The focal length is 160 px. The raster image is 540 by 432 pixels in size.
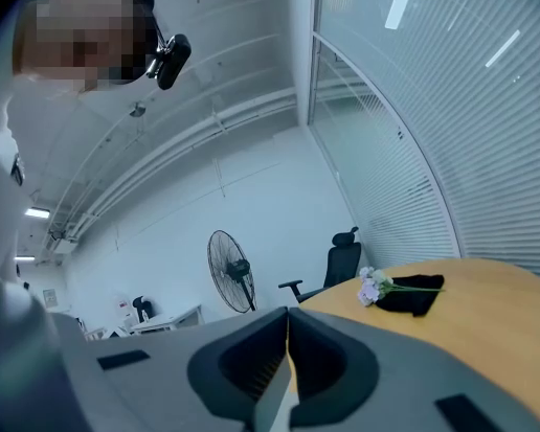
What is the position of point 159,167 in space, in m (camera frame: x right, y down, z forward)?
(-1.618, -0.714, 2.062)

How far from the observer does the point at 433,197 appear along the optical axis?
1.625 ft

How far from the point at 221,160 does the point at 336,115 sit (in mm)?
1707

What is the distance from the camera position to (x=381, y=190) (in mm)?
928

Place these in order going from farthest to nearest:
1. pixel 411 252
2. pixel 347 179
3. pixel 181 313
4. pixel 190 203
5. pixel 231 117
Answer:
pixel 190 203
pixel 231 117
pixel 181 313
pixel 347 179
pixel 411 252

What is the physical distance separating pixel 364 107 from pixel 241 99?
2.14 m

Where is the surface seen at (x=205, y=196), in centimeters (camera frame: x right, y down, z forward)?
(-92.4, -29.0, 220.7)

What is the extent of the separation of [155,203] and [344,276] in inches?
114.15

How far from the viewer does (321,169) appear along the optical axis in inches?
77.29

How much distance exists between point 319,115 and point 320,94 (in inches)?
10.30

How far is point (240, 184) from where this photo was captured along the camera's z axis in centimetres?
214.7

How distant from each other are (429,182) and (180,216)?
2685 mm

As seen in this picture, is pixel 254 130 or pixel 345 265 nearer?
pixel 345 265

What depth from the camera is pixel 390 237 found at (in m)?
0.96

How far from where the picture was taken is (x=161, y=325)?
1.35 meters

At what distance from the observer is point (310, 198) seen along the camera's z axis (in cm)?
192.4

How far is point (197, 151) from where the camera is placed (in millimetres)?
2406

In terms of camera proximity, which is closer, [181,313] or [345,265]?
[345,265]

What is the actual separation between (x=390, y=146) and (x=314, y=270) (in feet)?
4.92

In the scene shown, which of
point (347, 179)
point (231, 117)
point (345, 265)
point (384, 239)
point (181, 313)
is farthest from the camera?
point (231, 117)

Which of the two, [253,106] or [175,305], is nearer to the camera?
[253,106]

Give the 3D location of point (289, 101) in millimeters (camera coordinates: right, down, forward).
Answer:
(220, -1537, 1861)

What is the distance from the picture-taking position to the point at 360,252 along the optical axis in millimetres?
1069
